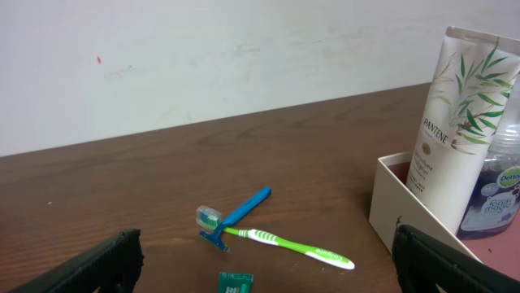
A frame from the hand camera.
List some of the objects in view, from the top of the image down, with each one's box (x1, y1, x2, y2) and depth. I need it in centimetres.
1. white Pantene tube: [406, 27, 520, 234], 17.4 cm
2. white storage box: [369, 152, 480, 260], 25.5 cm
3. blue razor: [200, 186, 271, 251], 33.7 cm
4. green toothbrush: [197, 207, 354, 269], 31.8 cm

